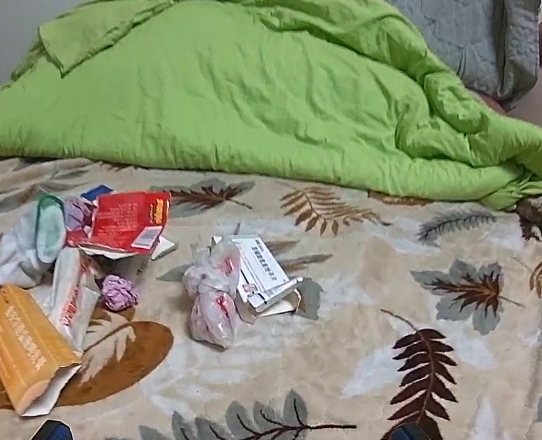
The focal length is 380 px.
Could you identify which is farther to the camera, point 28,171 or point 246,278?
point 28,171

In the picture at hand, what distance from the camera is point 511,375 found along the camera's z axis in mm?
269

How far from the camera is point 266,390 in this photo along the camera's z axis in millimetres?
239

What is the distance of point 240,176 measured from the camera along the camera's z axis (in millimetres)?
598

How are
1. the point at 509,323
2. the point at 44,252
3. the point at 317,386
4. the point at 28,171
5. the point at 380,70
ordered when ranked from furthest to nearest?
the point at 380,70 > the point at 28,171 > the point at 509,323 > the point at 44,252 > the point at 317,386

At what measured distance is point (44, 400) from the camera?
0.635 feet

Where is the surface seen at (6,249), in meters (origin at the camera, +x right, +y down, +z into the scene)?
(-0.248, 0.014, 0.297)

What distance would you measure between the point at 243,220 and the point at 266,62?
39.0 cm

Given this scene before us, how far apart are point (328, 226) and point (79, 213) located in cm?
29.3

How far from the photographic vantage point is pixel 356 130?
0.686 meters

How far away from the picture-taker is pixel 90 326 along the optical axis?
0.279 meters

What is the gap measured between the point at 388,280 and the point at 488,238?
0.816ft

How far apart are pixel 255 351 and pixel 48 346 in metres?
0.151

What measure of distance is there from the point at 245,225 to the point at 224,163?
192mm

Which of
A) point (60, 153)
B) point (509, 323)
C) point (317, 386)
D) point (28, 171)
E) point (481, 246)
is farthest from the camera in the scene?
point (60, 153)

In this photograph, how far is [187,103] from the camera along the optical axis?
633 millimetres

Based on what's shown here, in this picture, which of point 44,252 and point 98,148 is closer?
point 44,252

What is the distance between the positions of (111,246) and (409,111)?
2.014ft

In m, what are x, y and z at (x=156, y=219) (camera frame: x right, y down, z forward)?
(-0.102, -0.003, 0.330)

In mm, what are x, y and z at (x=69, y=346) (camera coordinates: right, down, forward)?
(-137, 81, 221)

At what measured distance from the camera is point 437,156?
660mm

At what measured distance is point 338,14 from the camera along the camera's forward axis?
73.3cm
